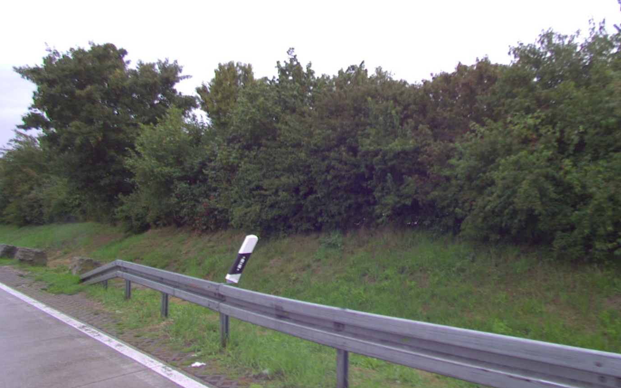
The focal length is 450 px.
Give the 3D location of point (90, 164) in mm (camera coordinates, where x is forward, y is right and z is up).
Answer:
(21333, -9992, 1302)

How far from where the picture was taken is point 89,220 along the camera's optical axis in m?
24.8

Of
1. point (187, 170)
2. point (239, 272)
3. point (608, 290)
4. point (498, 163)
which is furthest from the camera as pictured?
point (187, 170)

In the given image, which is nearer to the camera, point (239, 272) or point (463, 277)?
point (463, 277)

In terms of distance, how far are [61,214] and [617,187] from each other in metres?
28.1

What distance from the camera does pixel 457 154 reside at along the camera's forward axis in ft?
26.2

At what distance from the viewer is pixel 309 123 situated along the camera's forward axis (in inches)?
430

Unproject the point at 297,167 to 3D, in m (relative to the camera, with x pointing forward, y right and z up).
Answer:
(10.86, -0.30, 0.60)

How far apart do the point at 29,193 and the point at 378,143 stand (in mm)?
29414

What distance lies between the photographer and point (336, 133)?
9.62m

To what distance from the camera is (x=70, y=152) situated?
24564mm

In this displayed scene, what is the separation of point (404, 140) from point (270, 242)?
188 inches

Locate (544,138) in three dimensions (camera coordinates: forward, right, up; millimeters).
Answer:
(6289, 3357, 773)

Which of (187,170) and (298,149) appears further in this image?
(187,170)

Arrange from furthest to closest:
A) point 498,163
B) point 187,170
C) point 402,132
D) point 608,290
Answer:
point 187,170 → point 402,132 → point 498,163 → point 608,290

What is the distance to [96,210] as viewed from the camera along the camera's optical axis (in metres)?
22.4

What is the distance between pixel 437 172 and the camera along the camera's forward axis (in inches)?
331

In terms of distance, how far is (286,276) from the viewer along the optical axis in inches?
366

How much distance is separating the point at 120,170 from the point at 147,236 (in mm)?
4221

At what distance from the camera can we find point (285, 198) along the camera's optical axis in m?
12.3

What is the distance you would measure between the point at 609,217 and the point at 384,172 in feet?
13.6

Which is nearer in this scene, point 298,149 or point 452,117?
point 452,117

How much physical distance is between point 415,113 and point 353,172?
1.69m
